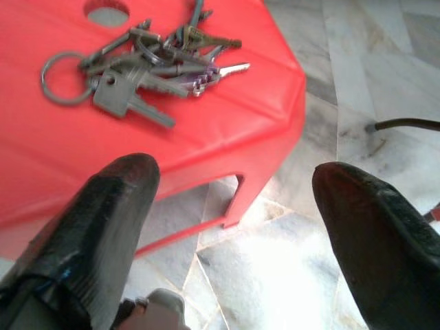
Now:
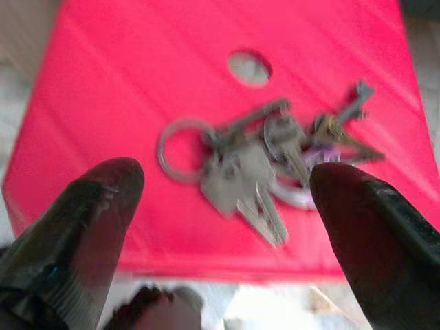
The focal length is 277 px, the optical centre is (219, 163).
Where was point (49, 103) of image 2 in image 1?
out of view
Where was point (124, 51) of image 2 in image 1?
out of view
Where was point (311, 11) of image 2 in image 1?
out of view
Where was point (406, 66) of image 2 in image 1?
out of view
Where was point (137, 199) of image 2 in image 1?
on the gripper
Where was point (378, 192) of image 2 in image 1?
on the gripper
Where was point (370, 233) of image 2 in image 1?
on the gripper
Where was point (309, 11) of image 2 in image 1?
out of view
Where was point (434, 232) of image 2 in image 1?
on the gripper
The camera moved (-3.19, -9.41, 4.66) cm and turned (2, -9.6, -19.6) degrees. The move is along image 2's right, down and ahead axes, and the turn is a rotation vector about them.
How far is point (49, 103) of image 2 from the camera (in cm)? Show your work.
Same point in image 1: out of view, so can't triangulate
Depth by eye ~ 15.4 cm
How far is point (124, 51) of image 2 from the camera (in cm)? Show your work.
Same point in image 1: out of view, so can't triangulate
Depth by eye ~ 16.9 cm
